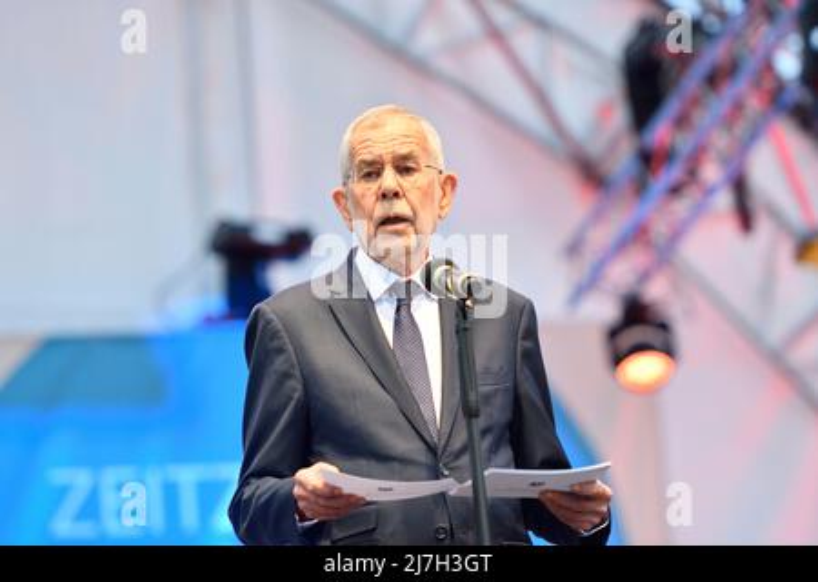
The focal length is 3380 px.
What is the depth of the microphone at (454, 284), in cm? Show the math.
Opposite edges: (426, 266), (490, 301)
Real span parallel to the image plane ≈ 11.8 cm
Span in pixels = √((490 - 426)² + (301 - 266)²) = 73 px
Depth = focal length × real span / span in pixels = 3380 × 11.8 / 73 = 546.4 cm
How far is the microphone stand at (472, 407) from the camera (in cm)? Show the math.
Opposite edges: (461, 299), (482, 545)
Real span parallel to the image plane ≈ 38.0 cm
Span in pixels = √((482 - 461)² + (545 - 299)²) = 247 px
Depth = focal length × real span / span in pixels = 3380 × 38.0 / 247 = 520.0 cm
